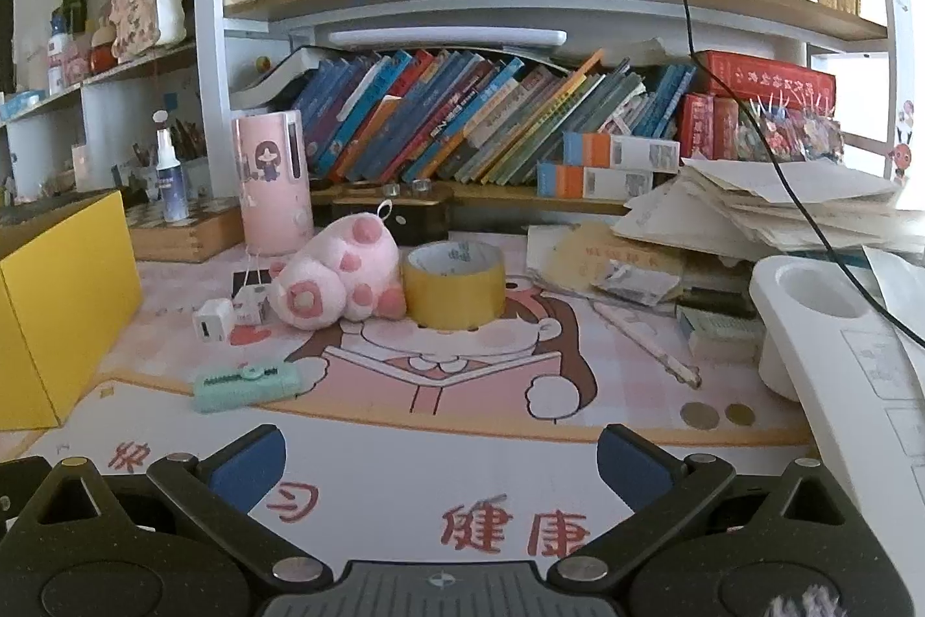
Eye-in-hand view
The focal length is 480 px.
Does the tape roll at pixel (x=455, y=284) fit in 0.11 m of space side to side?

Yes.

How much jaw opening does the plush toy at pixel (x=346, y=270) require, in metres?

Around 0.095 m across.

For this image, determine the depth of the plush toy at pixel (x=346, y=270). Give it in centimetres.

It's roughly 34.9 cm from the lens.

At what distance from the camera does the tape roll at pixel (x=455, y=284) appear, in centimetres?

It's about 34.6 cm away.

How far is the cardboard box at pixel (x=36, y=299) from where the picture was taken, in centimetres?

Its depth is about 23.5 cm.

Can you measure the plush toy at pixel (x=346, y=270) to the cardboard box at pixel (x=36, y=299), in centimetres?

Straight line: 22.8 cm.

